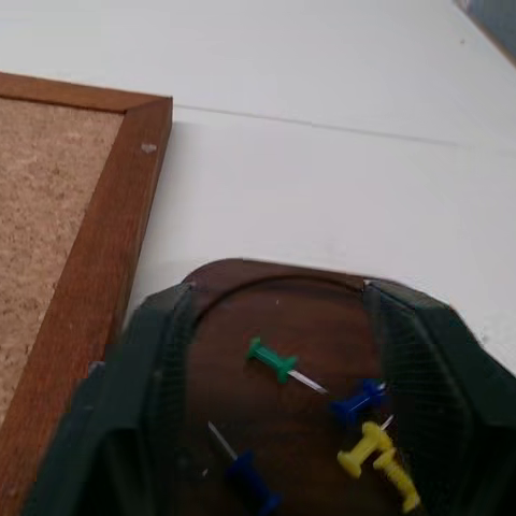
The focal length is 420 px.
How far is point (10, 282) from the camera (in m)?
0.129
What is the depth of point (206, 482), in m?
0.114
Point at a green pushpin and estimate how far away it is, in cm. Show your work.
Location: (258, 352)
Opposite edges: (250, 349), (322, 387)
Size in the image = √((322 - 250)² + (387 - 349)²) = 81 px
True size ≈ 2.5 cm
Distance = focal length · true size / size in the image = 420 · 2.5 / 81 = 13.0 cm
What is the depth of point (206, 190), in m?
0.171
